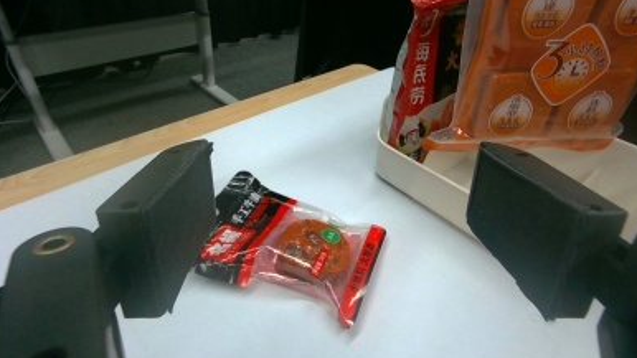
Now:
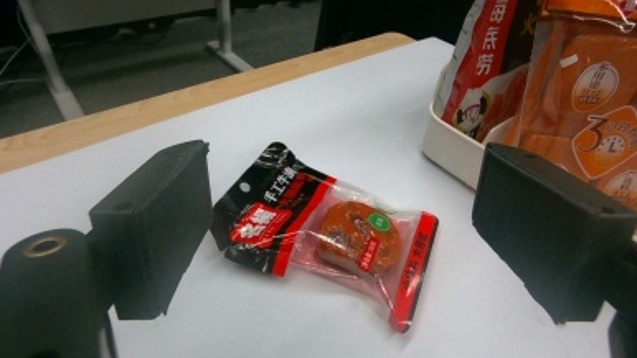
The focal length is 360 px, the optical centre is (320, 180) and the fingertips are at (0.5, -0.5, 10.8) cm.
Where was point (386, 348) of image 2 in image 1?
[336, 343]
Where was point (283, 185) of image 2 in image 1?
[249, 208]
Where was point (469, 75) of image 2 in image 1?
[405, 105]
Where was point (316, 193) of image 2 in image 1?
[277, 214]
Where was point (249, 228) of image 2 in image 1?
[218, 246]
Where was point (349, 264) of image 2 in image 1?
[302, 273]
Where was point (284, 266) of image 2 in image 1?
[247, 277]
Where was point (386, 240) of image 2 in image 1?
[337, 250]
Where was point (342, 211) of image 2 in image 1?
[299, 228]
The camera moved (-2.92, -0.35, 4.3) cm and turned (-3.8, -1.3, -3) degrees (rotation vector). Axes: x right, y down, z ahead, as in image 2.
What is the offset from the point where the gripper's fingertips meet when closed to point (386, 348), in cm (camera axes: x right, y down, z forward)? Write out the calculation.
Same point in image 1: (336, 343)
Lens distortion: small
Corrected for the turn = (336, 343) rotated by (3.8, 1.3, 3) degrees = (336, 316)
Shift in x = 336 - 386 = -50 px
Pixels from centre = 336 - 320 = 16 px
Depth = (focal length * move right - pixels from centre * move ahead) / shift = (360 * (-2.92) - 16 * 4.3) / (-50) = (-1051.2 - 68.8) / (-50) = -1120 / (-50) = 22.4 cm
Right of the camera ~ 4.2 cm
Down from the camera ~ 10.6 cm
From the fingertips = (right, down, depth) - fingertips = (4.2, 10.6, 22.4) - (0.5, -0.5, 10.8) = (3.7, 11.1, 11.6) cm
Between the fingers? no
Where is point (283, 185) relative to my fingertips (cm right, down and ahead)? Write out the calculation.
Same point in image 1: (249, 208)
Lens distortion: small
Corrected for the turn = (249, 208) rotated by (3.8, 1.3, 3) degrees = (257, 180)
Shift in x = 257 - 283 = -26 px
Pixels from centre = 257 - 320 = -63 px
Depth = (focal length * move right - pixels from centre * move ahead) / shift = (360 * (-2.92) - (-63) * 4.3) / (-26) = (-1051.2 - (-270.9)) / (-26) = -780.3 / (-26) = 30.0 cm
Right of the camera = (x - centre x) * depth / focal length = (283 - 320) * 30.0 / 360 = -3.1 cm
Down from the camera = (y - centre y) * depth / focal length = (185 - 180) * 30.0 / 360 = 0.4 cm
From the fingertips = (right, down, depth) - fingertips = (-3.1, 0.4, 30.0) - (0.5, -0.5, 10.8) = (-3.6, 0.9, 19.2) cm
Between the fingers? no
